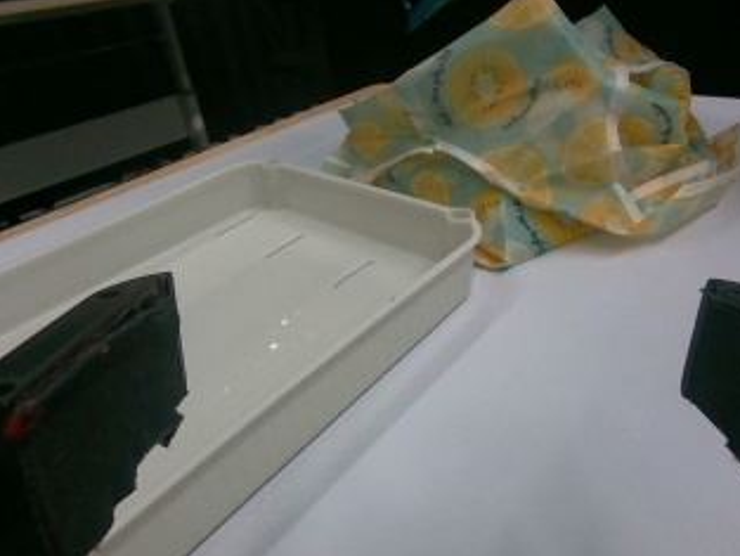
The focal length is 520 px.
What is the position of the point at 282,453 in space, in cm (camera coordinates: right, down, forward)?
(-3.4, 6.9, 20.2)

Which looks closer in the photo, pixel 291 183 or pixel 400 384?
pixel 400 384

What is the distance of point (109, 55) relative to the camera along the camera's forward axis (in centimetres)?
174.3

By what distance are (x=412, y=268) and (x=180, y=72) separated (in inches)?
70.38

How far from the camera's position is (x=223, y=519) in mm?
189

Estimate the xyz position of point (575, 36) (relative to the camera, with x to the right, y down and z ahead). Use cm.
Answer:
(11.9, -13.9, 29.1)

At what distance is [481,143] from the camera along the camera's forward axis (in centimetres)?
31.7

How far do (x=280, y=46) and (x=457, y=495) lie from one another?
2041mm

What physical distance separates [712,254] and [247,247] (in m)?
0.294

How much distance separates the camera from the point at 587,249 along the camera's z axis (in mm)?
315

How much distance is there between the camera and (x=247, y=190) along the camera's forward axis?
38.6cm

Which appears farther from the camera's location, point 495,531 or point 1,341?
point 1,341

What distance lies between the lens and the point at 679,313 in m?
0.257

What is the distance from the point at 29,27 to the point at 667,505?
6.573 ft

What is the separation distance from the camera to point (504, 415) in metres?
0.217

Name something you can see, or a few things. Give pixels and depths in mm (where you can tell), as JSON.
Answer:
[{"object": "cloth bag", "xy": [547, 124], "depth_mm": 302}, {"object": "tray", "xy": [405, 287]}]

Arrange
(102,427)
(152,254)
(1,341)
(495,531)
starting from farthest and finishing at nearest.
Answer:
1. (152,254)
2. (1,341)
3. (495,531)
4. (102,427)

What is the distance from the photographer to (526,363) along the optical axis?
0.790 ft
